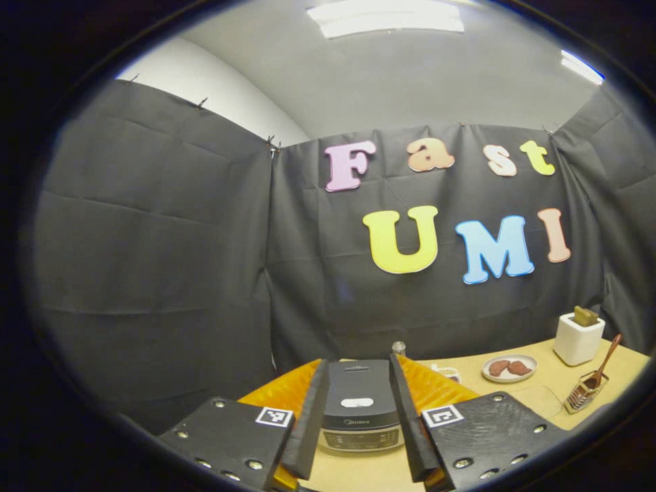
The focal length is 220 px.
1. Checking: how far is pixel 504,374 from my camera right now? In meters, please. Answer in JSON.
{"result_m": 0.430}
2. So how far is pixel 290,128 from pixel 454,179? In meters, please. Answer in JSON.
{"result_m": 2.774}
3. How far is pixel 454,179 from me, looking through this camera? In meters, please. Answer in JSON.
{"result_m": 0.932}
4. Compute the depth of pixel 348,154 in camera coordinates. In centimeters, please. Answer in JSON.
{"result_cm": 118.8}
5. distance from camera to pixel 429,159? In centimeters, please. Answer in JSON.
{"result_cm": 101.5}
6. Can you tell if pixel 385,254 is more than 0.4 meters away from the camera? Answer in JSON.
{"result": true}
